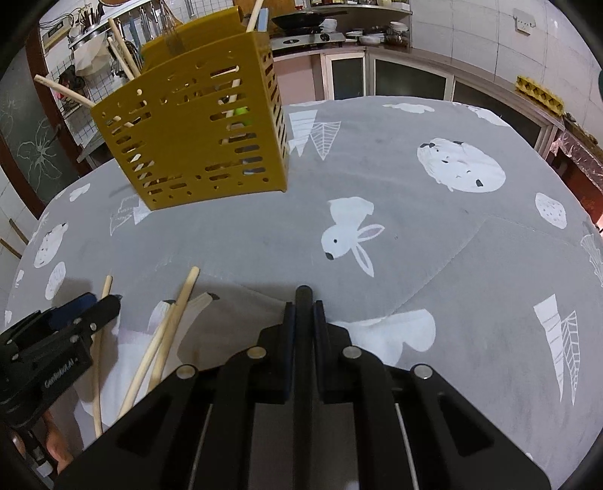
Prompt: I want the one farther from the camera, the surface at (427, 126) or the surface at (438, 196).
Response: surface at (427, 126)

Prompt: distance from camera to the surface at (158, 217), in m? No need to be exact.
Response: 0.19

Prompt: dist the surface at (220, 162) to the surface at (328, 190), in m? No need to be exact.
Response: 0.09

Prompt: the camera and the surface at (328, 190) more than 0.1 meters apart?
Response: yes

Prompt: Range to the surface at (137, 101), in m? No need to be exact.
Response: 0.11

Prompt: Which is farther away in this picture, the surface at (350, 388) or the surface at (220, 162)?
Response: surface at (220, 162)

